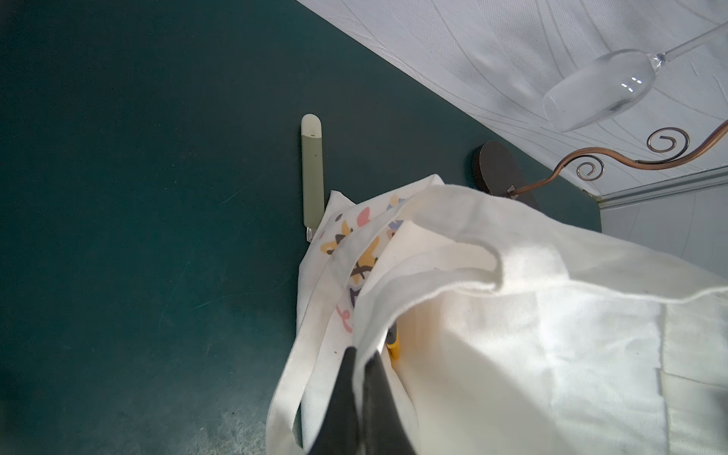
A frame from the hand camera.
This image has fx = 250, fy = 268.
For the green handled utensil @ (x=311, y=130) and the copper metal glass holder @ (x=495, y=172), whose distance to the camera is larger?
The copper metal glass holder is the farther one.

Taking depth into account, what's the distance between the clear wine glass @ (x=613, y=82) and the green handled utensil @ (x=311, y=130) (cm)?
Straight line: 36.3 cm.

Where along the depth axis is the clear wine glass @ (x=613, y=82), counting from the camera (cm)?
It's roughly 28.7 cm from the lens.

